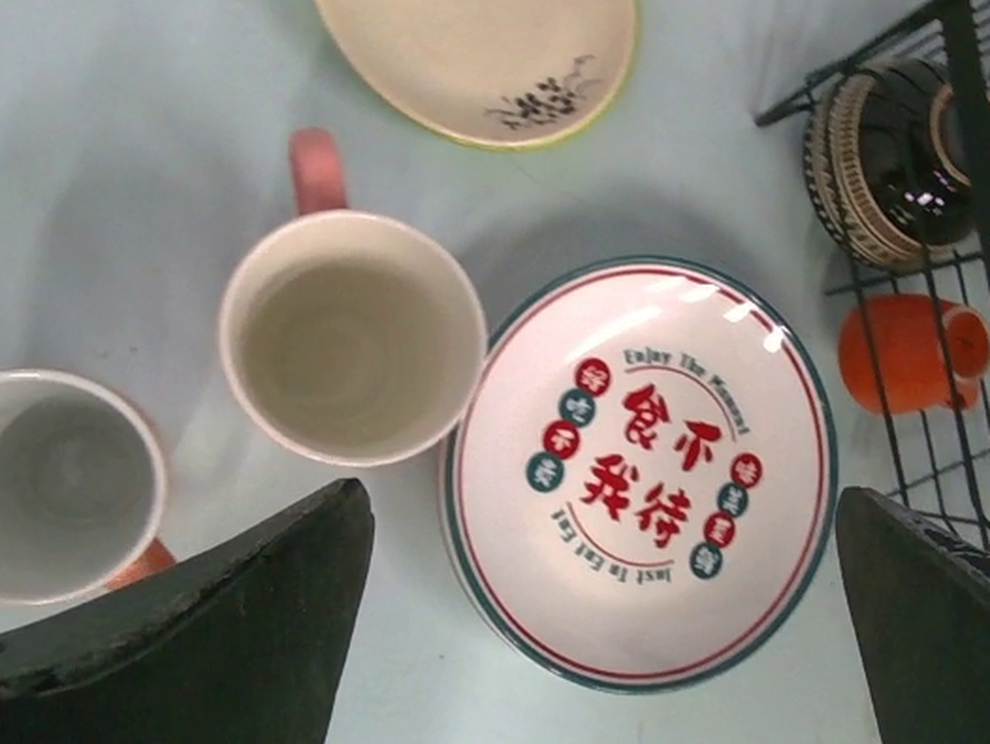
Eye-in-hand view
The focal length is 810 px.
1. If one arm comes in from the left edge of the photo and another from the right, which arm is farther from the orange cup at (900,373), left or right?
left
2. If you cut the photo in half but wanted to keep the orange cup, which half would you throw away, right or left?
left
